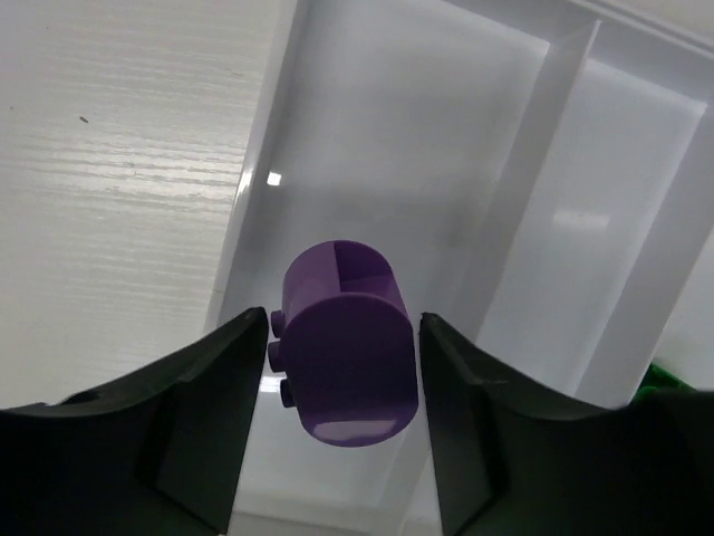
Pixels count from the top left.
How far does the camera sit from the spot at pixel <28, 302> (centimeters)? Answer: Maybe 19.2 centimeters.
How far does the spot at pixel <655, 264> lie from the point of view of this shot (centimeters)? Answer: About 21.0 centimeters.
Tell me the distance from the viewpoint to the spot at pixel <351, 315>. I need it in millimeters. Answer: 122 millimeters.
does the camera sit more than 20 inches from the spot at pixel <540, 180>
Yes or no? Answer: No
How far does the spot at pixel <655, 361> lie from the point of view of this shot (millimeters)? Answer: Roughly 225 millimeters from the viewpoint.
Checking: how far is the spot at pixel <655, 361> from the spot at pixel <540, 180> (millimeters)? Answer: About 117 millimeters apart.
